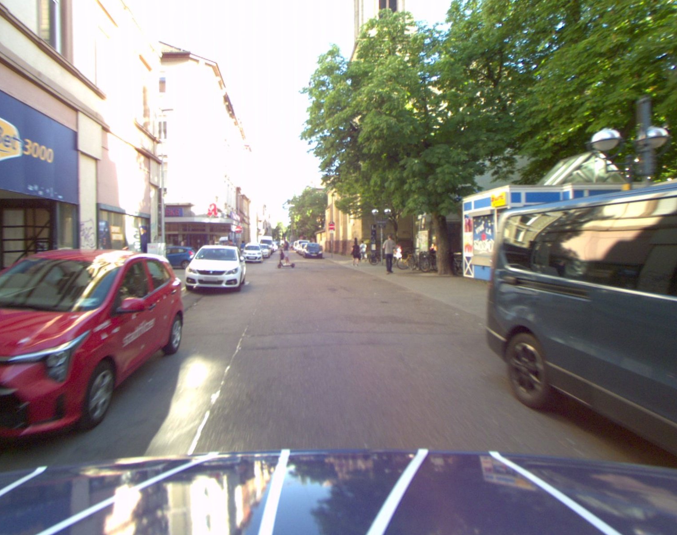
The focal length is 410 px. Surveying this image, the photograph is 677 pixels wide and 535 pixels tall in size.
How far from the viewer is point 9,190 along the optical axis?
6.95 meters

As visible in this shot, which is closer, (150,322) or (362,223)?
(150,322)

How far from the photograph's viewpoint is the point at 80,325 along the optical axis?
11.3 ft

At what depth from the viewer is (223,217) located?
32744mm

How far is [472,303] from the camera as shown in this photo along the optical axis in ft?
38.1

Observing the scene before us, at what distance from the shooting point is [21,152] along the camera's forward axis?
23.9 feet

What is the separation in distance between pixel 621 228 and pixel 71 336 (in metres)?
4.34

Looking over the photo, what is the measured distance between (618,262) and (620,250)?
122 mm

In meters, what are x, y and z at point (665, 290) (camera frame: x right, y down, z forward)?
(2.68, 0.17, 3.82)

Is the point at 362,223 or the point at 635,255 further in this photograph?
the point at 362,223

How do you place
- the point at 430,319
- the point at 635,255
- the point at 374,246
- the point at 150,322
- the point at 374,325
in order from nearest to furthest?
1. the point at 635,255
2. the point at 150,322
3. the point at 374,325
4. the point at 430,319
5. the point at 374,246

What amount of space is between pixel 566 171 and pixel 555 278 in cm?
1299

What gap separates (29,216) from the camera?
8542 millimetres

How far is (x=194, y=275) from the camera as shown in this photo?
486 inches

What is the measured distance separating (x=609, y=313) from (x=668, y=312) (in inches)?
40.0

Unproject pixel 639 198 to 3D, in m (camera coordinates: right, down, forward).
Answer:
(7.05, -1.68, 10.71)

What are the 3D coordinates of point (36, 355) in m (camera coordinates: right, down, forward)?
(-2.38, 0.69, 2.94)

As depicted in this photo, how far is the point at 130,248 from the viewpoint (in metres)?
14.5

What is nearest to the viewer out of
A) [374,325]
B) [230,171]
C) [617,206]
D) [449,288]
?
[374,325]

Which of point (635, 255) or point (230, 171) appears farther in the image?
point (230, 171)

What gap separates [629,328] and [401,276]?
15.5 metres

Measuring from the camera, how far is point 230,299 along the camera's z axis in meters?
12.1

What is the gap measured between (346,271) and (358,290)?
8316 millimetres
